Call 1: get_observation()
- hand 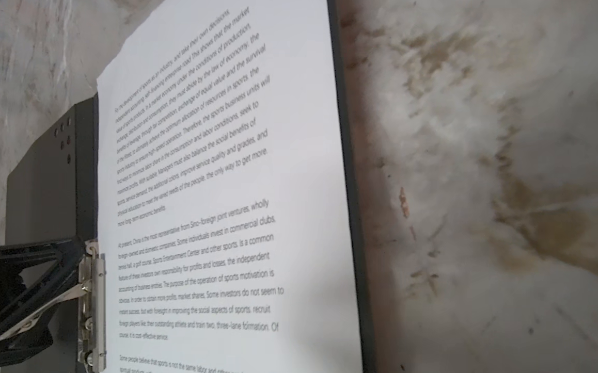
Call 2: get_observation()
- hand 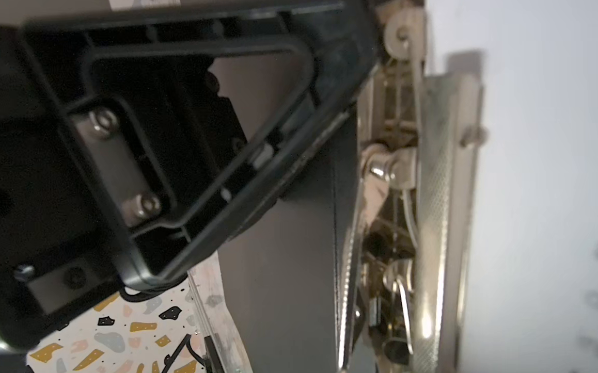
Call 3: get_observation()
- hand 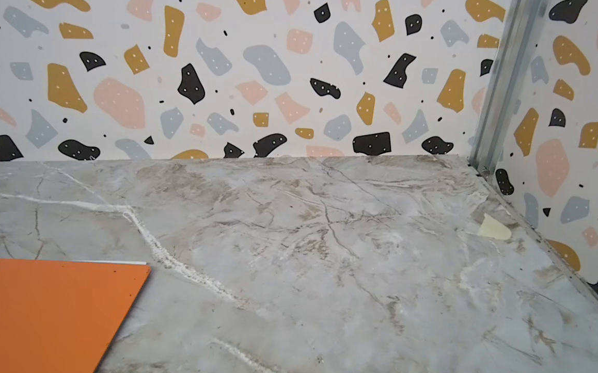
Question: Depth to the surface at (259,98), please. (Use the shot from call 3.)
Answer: 0.479 metres

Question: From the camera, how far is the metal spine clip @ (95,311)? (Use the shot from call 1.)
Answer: 0.240 metres

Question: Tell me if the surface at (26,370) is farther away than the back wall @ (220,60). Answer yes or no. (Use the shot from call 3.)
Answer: No

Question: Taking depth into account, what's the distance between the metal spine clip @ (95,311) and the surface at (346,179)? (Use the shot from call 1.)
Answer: 0.211 metres

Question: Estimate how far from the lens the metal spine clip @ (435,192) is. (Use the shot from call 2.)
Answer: 0.063 metres

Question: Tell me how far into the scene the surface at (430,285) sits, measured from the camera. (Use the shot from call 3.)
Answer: 0.270 metres

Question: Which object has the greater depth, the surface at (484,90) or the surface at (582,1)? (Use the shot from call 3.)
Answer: The surface at (484,90)

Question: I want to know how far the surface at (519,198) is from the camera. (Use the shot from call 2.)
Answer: 0.053 metres

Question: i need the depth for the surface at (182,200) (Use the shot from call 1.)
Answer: 0.185 metres

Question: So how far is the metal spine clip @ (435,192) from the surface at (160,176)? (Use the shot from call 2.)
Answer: 0.069 metres

